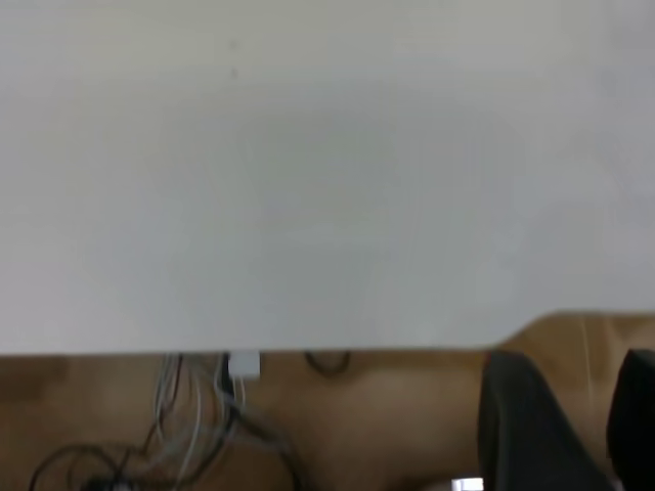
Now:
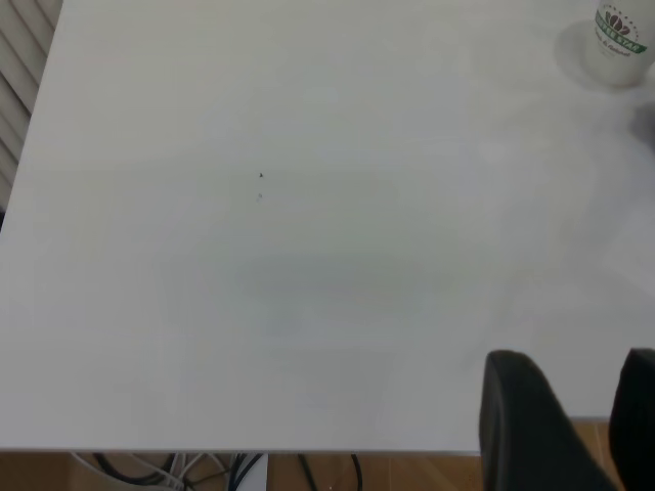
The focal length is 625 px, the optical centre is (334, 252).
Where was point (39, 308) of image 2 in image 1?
[6, 209]
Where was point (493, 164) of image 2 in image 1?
[494, 34]
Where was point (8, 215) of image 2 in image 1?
out of view
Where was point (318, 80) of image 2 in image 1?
out of view
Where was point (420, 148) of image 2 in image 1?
[412, 17]
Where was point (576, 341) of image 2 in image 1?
[572, 231]
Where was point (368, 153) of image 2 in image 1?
[355, 24]
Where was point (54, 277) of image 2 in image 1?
[18, 175]
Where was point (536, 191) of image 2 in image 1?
[540, 66]
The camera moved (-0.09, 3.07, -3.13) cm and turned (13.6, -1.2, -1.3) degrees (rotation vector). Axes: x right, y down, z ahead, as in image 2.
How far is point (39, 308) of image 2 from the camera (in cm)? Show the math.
In image 1: (6, 209)
Lens distortion: small
With the camera's turn undone = (6, 209) rotated by (-13.6, 1.2, 1.3) degrees = (19, 351)
Disparity in y = 351 - 308 = 43 px
Pixels from centre = 351 - 252 = 99 px
Depth = (focal length * move down - pixels from centre * move ahead) / disparity = (625 * 3.07 - 99 * (-3.13)) / 43 = (1918.75 - (-309.87)) / 43 = 2228.62 / 43 = 51.8 cm
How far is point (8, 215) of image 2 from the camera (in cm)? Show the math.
In image 1: out of view, so can't triangulate
Depth: about 55.3 cm
